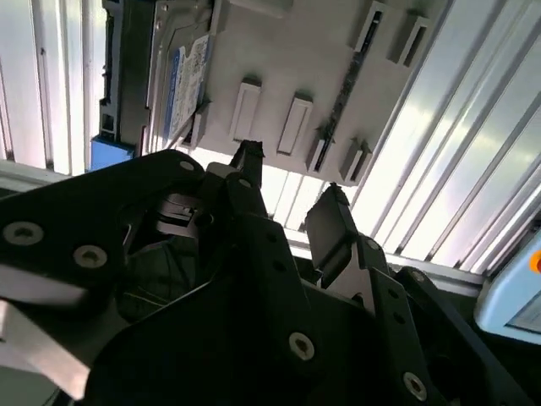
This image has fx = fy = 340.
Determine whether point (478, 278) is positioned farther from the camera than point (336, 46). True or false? true
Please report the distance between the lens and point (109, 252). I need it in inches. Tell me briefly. 2.6 inches, roughly.
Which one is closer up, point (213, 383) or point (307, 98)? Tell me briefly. That would be point (213, 383).
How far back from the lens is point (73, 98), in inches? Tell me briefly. Looks like 12.3 inches.
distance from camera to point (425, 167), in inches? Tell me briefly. The camera is 13.3 inches from point (425, 167).
